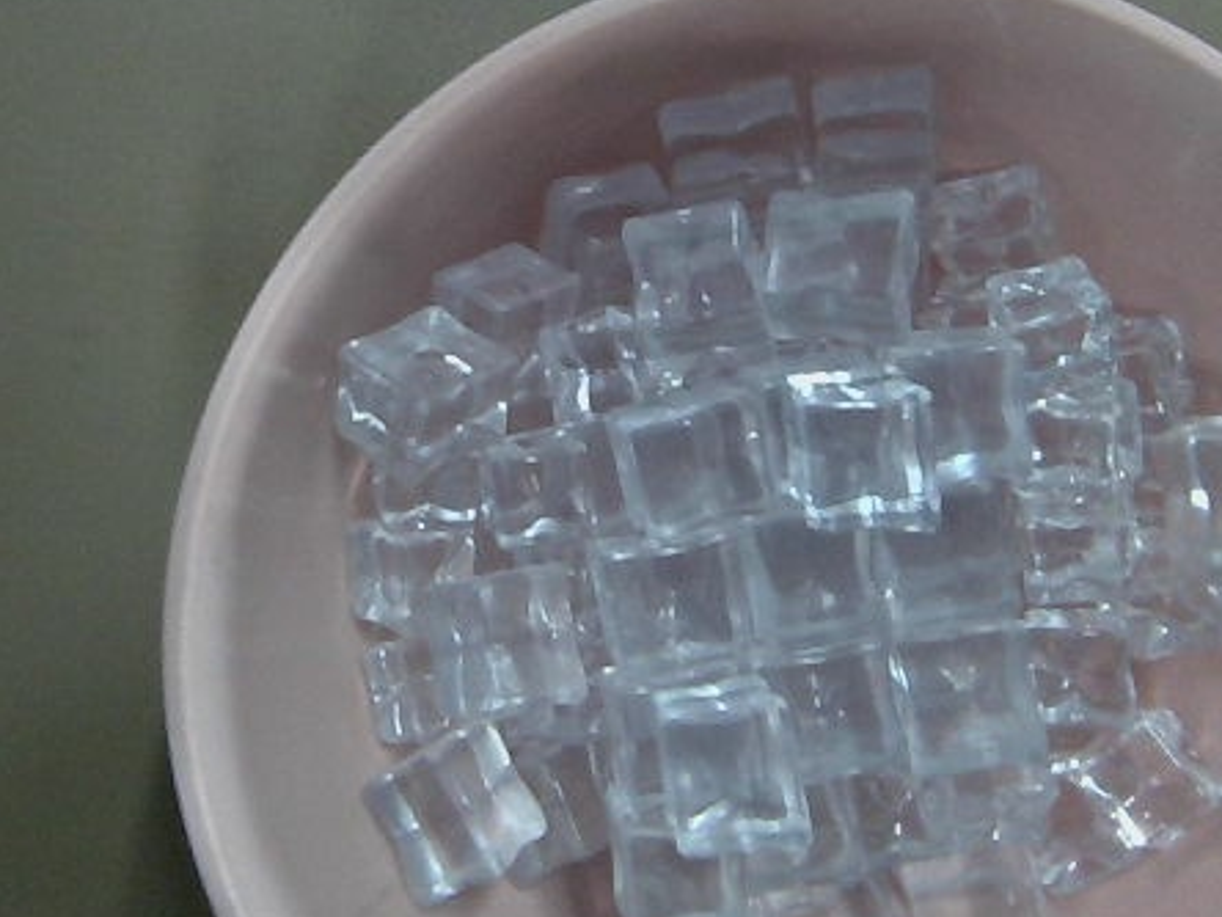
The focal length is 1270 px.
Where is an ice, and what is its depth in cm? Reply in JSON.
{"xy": [452, 810], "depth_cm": 23.0}
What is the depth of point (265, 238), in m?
0.281
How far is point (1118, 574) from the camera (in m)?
0.231
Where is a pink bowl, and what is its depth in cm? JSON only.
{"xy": [1217, 213], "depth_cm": 21.2}
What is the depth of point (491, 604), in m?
0.232
